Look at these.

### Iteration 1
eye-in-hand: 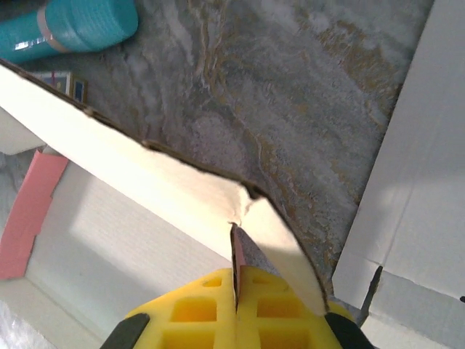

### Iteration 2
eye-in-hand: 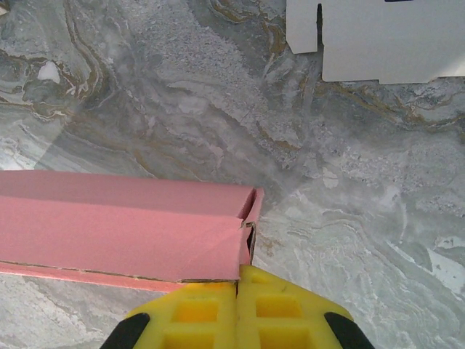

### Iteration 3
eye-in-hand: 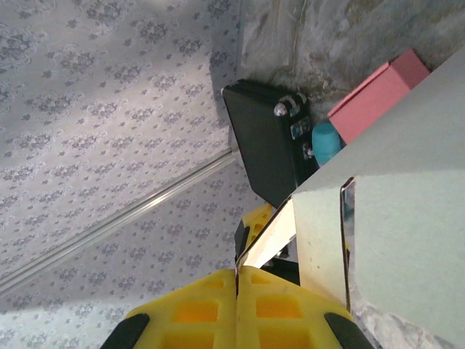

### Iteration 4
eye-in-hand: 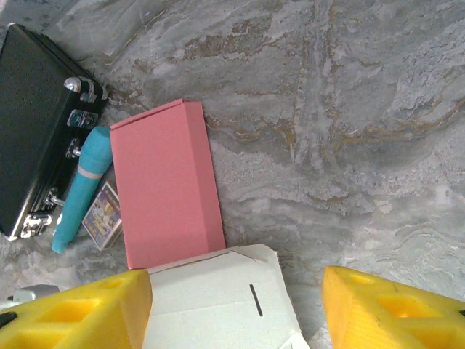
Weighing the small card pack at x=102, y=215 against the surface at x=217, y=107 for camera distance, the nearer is the surface at x=217, y=107.
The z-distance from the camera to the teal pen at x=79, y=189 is 418 mm.
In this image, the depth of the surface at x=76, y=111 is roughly 400 mm.
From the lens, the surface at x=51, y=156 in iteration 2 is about 247 mm away.
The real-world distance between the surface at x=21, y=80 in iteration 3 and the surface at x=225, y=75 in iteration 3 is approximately 399 mm.
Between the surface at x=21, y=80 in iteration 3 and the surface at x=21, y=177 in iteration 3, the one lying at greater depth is the surface at x=21, y=177 in iteration 3.
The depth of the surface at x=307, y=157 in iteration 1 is 208 mm.
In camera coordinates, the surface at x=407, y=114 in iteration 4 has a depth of 255 mm.
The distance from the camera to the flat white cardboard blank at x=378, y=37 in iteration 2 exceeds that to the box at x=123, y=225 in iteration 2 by 109 mm.
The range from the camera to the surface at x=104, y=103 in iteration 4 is 434 mm.
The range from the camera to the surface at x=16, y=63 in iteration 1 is 260 mm.
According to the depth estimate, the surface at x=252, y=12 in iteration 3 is 487 mm from the camera.
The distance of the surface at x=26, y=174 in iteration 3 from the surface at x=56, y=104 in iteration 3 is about 177 mm.
